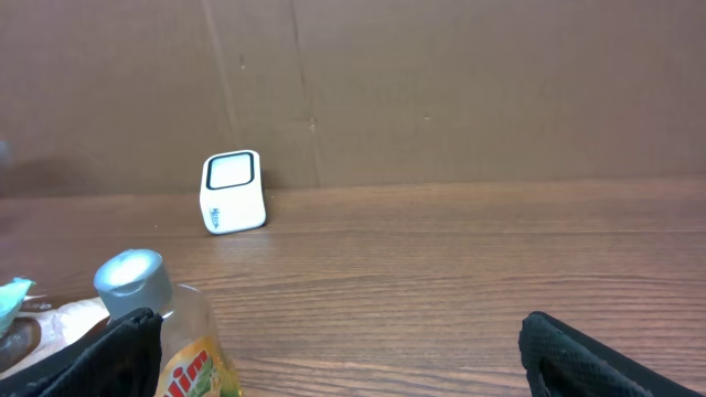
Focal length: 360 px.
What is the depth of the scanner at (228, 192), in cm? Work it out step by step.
Physical span ≈ 8.9 cm
Edge pixels: (200, 196), (262, 188)
Apparent span = sqrt((262 - 200)^2 + (196 - 188)^2) = 63 px
Distance = focal length * physical span / apparent span = 360 * 8.9 / 63 = 50.9 cm
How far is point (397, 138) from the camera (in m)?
0.59
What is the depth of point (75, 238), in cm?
57.5
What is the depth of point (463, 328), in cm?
32.6
